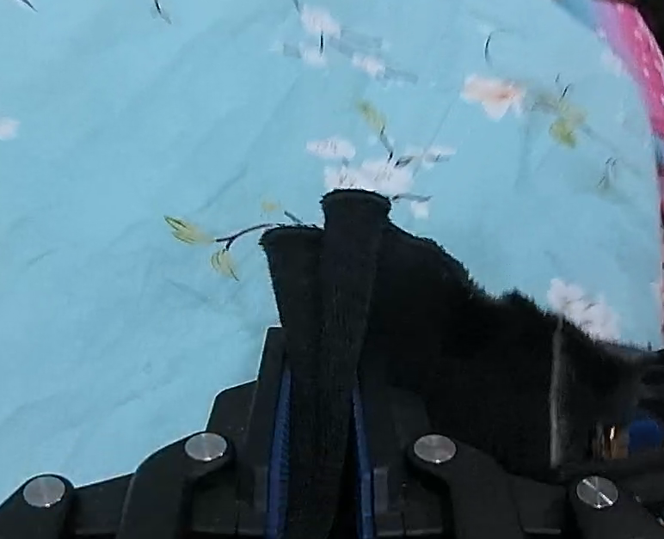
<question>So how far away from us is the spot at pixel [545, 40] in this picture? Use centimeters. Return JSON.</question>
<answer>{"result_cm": 43.8}</answer>
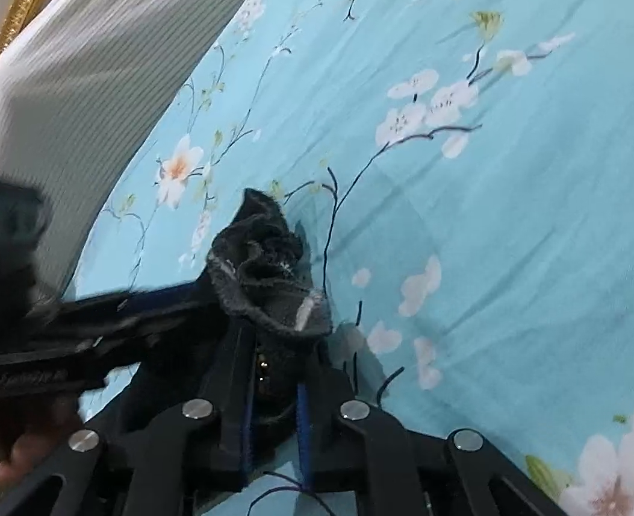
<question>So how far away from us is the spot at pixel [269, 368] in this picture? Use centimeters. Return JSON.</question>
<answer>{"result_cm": 10.4}</answer>
